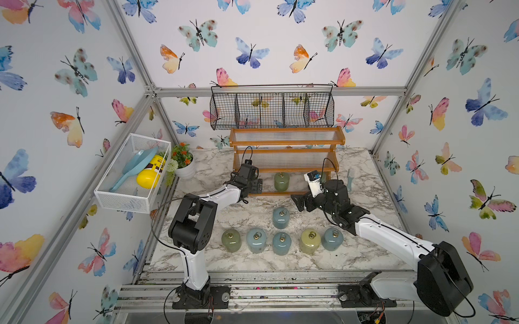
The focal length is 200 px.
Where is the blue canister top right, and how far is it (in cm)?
(282, 241), 80.3 cm
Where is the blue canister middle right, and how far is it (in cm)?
(281, 215), 87.3 cm
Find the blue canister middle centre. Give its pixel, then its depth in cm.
(332, 238), 82.2 cm
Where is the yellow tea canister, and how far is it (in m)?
(310, 238), 0.806 m
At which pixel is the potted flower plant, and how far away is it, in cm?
(182, 162), 103.1 cm
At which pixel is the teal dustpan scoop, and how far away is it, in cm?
(149, 153), 71.0 cm
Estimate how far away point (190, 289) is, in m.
0.635
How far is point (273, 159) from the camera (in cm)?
121.0
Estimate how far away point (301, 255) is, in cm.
85.2
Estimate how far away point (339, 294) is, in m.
0.752
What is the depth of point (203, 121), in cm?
110.0
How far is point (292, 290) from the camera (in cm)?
77.5
